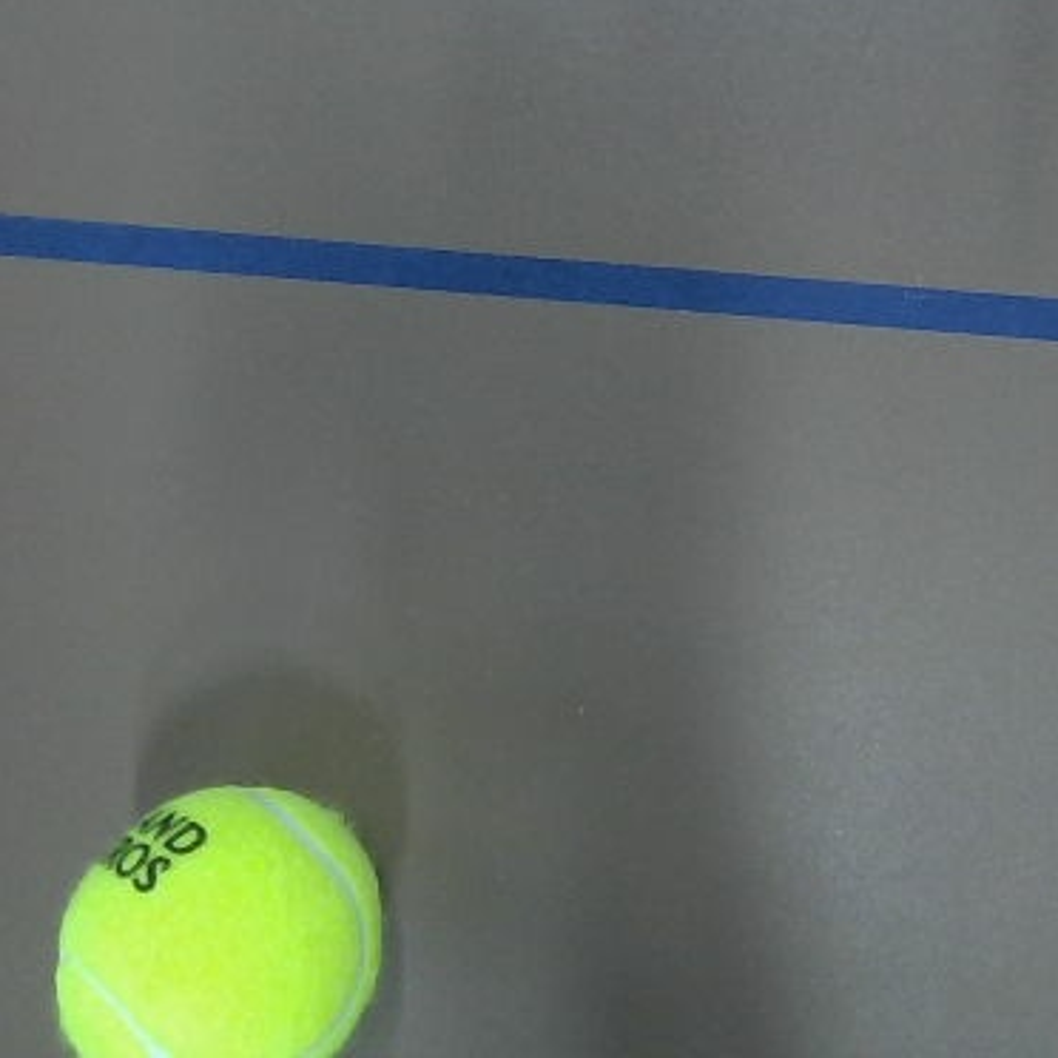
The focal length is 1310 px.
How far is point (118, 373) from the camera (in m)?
0.325
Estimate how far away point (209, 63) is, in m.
0.319
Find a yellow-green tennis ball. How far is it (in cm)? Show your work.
Position in the image: (223, 928)
Opposite edges: (63, 922), (379, 922)
Size in pixels = 379 − 63 = 316 px
Physical size ≈ 6.5 cm
Depth = focal length × physical size ÷ size in pixels = 1310 × 6.5 ÷ 316 = 26.9 cm
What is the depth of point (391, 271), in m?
0.320
